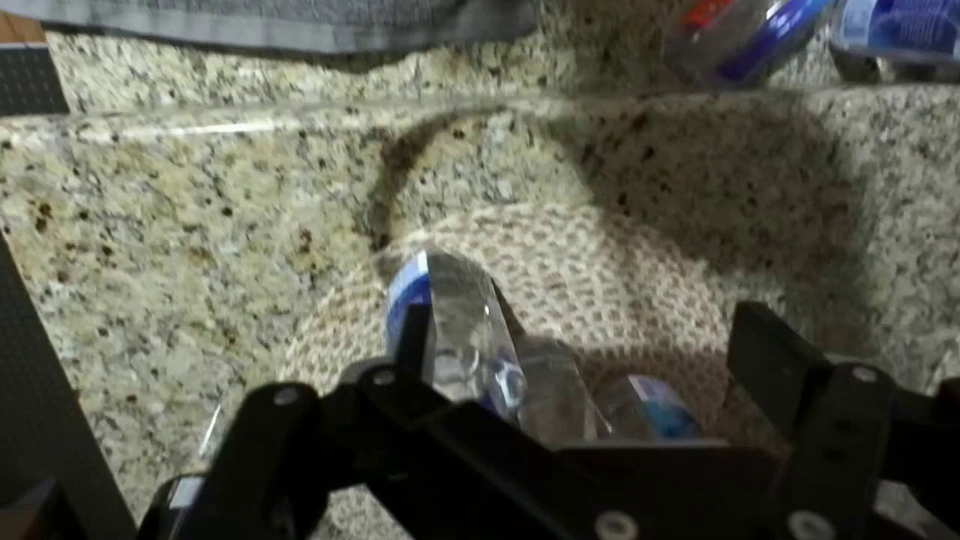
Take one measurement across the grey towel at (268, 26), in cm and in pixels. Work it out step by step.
True span: about 32.1 cm
Opposite edges: (91, 26), (535, 26)
Apparent span = 535 - 91 = 444 px
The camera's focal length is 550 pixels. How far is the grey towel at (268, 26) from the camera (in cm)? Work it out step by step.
Depth = focal length * true span / apparent span = 550 * 32.1 / 444 = 39.8 cm
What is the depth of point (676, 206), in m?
0.398
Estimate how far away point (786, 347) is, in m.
0.133
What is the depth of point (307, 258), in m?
0.372
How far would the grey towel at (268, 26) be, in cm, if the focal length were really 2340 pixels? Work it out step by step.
Depth = focal length * true span / apparent span = 2340 * 32.1 / 444 = 169.2 cm
